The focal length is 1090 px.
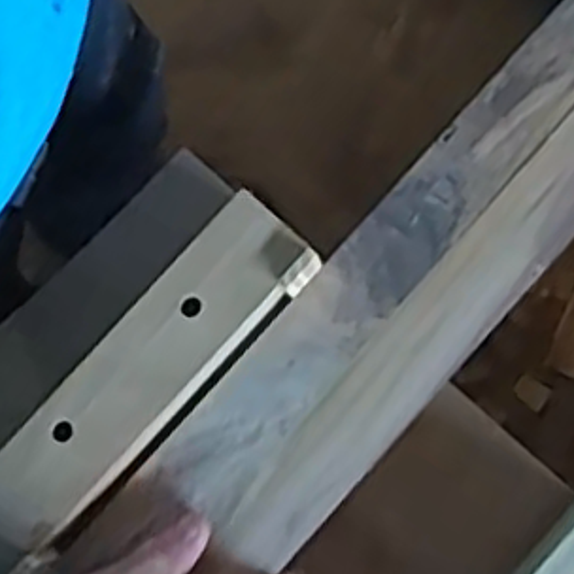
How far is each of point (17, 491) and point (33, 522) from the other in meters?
0.014

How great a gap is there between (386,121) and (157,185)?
2.698 ft

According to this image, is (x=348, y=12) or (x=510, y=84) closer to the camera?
(x=510, y=84)

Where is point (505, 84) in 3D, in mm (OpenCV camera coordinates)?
(102, -95, 504)

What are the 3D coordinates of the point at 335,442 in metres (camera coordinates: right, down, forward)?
(0.022, 0.071, 0.494)

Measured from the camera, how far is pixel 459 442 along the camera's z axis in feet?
1.653

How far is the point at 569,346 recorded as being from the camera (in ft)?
4.244

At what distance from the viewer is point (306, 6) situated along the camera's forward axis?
1397 millimetres

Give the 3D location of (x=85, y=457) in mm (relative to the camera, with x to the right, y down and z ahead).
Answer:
(-86, 73, 472)

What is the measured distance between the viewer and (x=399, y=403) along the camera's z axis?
19.49 inches

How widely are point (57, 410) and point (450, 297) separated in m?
0.180

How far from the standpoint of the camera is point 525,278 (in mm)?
494

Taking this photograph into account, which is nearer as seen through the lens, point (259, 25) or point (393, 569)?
point (393, 569)

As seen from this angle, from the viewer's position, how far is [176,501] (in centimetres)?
48.9

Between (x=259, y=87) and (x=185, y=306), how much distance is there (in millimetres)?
931

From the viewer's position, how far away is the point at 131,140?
0.888 meters

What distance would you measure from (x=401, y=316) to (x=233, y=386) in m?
0.082

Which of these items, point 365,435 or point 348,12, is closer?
point 365,435

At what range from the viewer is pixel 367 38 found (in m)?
1.364

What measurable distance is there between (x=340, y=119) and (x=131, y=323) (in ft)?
2.948

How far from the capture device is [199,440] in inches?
19.36
